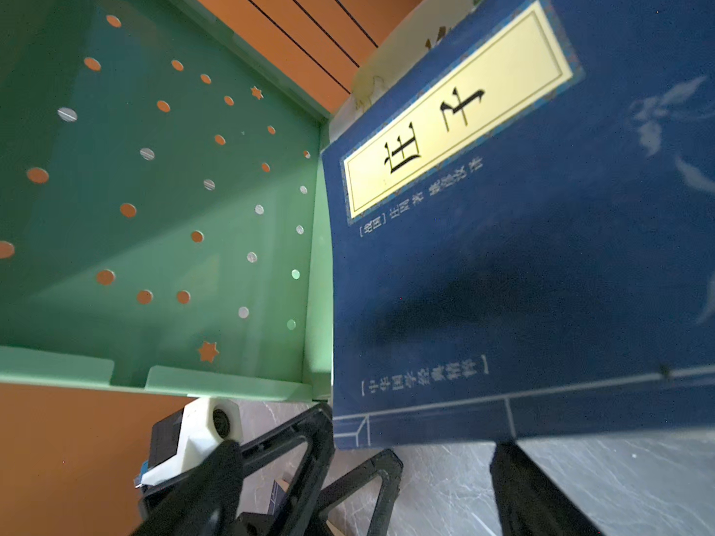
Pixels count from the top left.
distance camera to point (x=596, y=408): 7.4cm
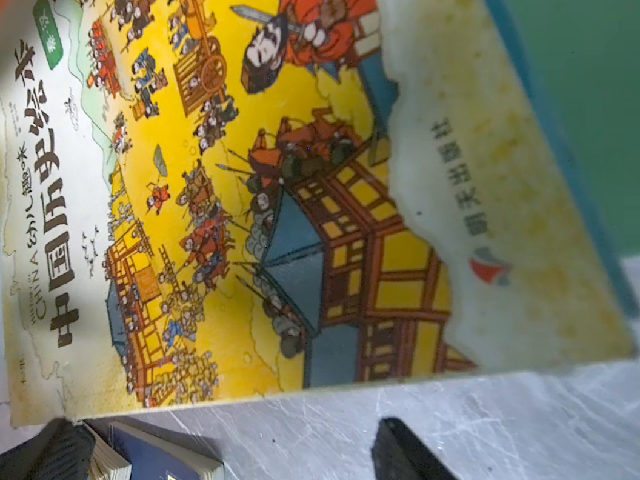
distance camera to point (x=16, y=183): 18.7cm
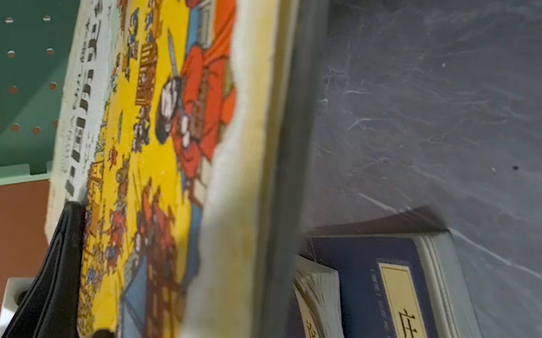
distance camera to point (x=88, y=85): 18.0cm
